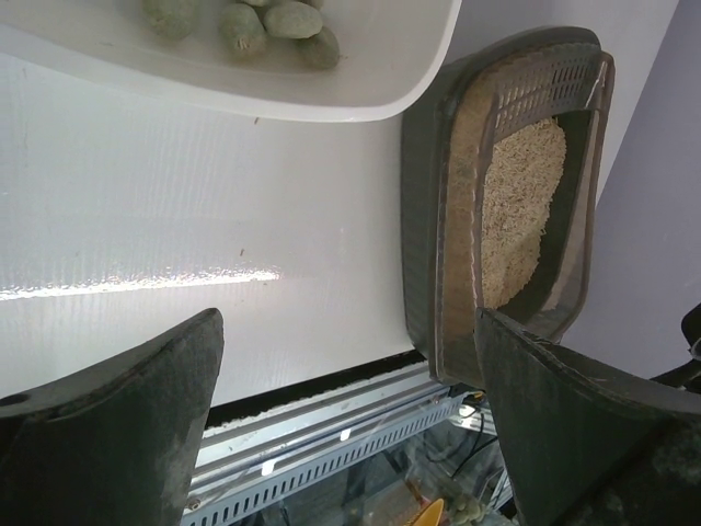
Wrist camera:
Q: what depth is the spot at (76, 137) at
Measure in centimetres. A rough figure will do.
A: The depth of the spot at (76, 137) is 22 cm.
Q: what depth is the spot at (434, 156) at
Measure in centimetres. A rough figure will do.
A: The depth of the spot at (434, 156) is 33 cm.
Q: what depth is the spot at (654, 441) at
Measure in centimetres. A rough figure will do.
A: The depth of the spot at (654, 441) is 6 cm.
Q: what depth is the spot at (78, 274) at
Measure in centimetres. A rough figure will do.
A: The depth of the spot at (78, 274) is 25 cm.
Q: what depth is the spot at (254, 197) at
Measure in centimetres. A rough figure will do.
A: The depth of the spot at (254, 197) is 30 cm.
Q: what depth is the spot at (508, 207) at
Measure in centimetres. A rough figure will do.
A: The depth of the spot at (508, 207) is 49 cm.
Q: What's the spatial distance between the spot at (654, 441) and the spot at (508, 207), in centimetres? A rough figure will do.
A: The spot at (654, 441) and the spot at (508, 207) are 47 cm apart.
Q: what's the real distance the spot at (434, 156) to the spot at (78, 274)
Measure in centimetres. A rough figure will do.
A: The distance from the spot at (434, 156) to the spot at (78, 274) is 26 cm.
